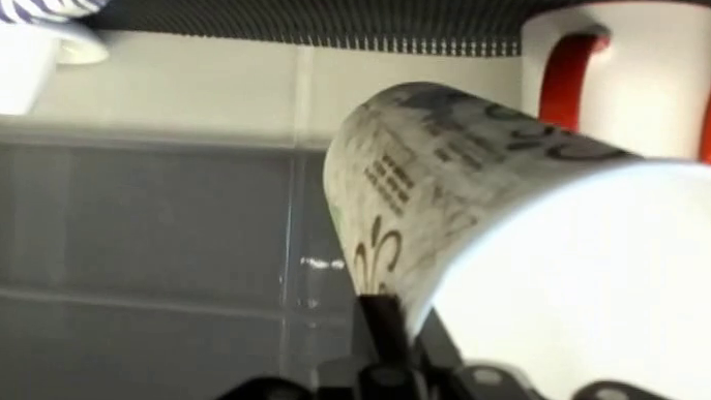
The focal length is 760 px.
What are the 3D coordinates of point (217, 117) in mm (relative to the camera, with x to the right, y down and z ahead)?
(-88, -53, 481)

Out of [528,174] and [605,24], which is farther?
[605,24]

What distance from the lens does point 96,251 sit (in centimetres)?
49.0

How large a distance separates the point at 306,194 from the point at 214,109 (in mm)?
80

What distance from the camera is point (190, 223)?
48.6 centimetres

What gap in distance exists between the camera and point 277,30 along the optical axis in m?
0.44

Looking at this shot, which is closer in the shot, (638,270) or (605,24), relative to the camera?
(638,270)

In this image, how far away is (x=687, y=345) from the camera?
0.20 m

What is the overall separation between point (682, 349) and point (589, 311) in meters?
0.03

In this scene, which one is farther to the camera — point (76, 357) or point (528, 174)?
point (76, 357)

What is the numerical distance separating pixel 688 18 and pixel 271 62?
0.737 ft

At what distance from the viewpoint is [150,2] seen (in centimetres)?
38.7

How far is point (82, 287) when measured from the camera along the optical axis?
1.614ft

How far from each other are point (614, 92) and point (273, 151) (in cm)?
20.0

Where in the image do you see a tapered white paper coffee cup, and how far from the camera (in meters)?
(495, 176), 0.166 meters

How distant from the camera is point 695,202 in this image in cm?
18.8

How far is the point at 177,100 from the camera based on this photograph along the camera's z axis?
481mm

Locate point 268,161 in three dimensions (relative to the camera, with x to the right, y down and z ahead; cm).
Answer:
(-5.6, -2.4, 48.1)
